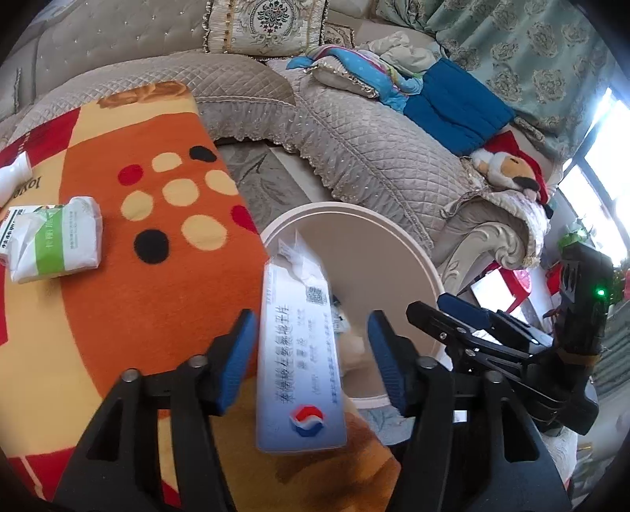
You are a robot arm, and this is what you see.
**How far is the quilted grey sofa at [374, 157] from me, looking through this camera, in centimeters?**
From the viewpoint of this photo, the quilted grey sofa at [374, 157] is 68.7 cm away.

**Now determine: the plush toy at [508, 166] or the blue padded cloth at [452, 106], which is farther from the camera?**
Checking the plush toy at [508, 166] against the blue padded cloth at [452, 106], the farther from the camera turns out to be the blue padded cloth.

**Given 20 cm, is the orange spotted blanket at [157, 275] nearer the camera than that? Reply YES or NO.**
YES

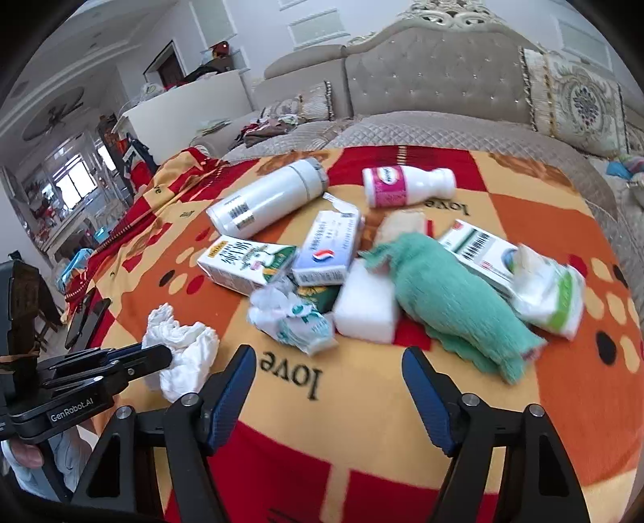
**How far is the white flask at [268, 202] from me, looking through this camera, in centimeters?**
From the viewpoint of this photo, the white flask at [268, 202] is 29.4 cm away.

**Now determine: the patterned blanket at [519, 405] or the green packet at [318, 296], which is farther from the camera?**
Checking the patterned blanket at [519, 405] against the green packet at [318, 296], the farther from the camera turns out to be the green packet.

**Given 30 cm, is the green towel at [451, 298] nearer the camera than that? Reply YES or NO.**
YES

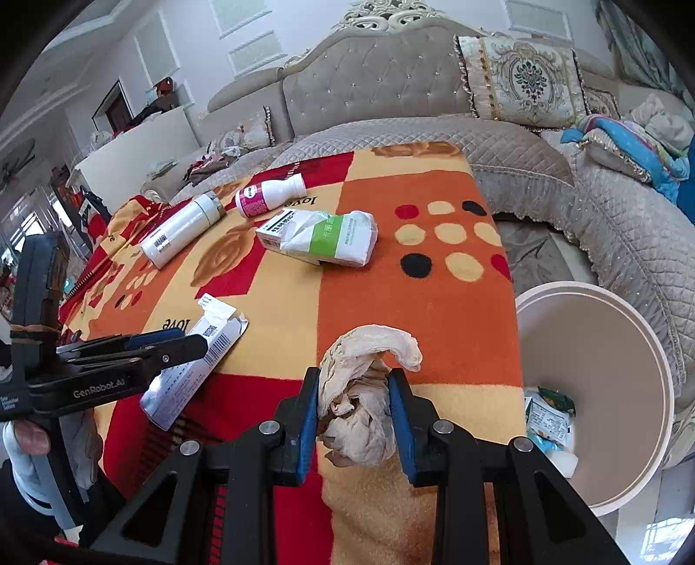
**How far is the crumpled beige tissue at [365, 391] from me, looking through this camera, in centimeters?**
From the viewpoint of this photo, the crumpled beige tissue at [365, 391] is 10.9 cm away.

**Now determine: the point at [392, 385] or the point at [550, 357], which is farther from the camera?**
Checking the point at [392, 385] against the point at [550, 357], the farther from the camera turns out to be the point at [550, 357].

**Given 40 cm, is the patterned blanket at [417, 322] nearer the camera than that? Reply YES or NO.**
YES

